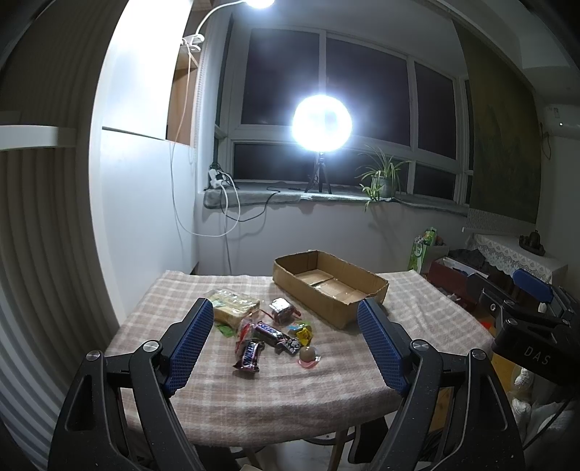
Quick one: pixel (426, 288) or pixel (256, 220), which is farther out from the camera? -> pixel (256, 220)
Depth to pixel (447, 303), please. [inches] Digits only. -> 18.1
What's the distance to pixel (359, 265) from the camera position? [inches] Digits only. -> 42.0
i need the depth for pixel (216, 138)
[inches] Digits only. -> 53.7
So which is further, pixel (345, 150) or pixel (175, 335)? -> pixel (345, 150)
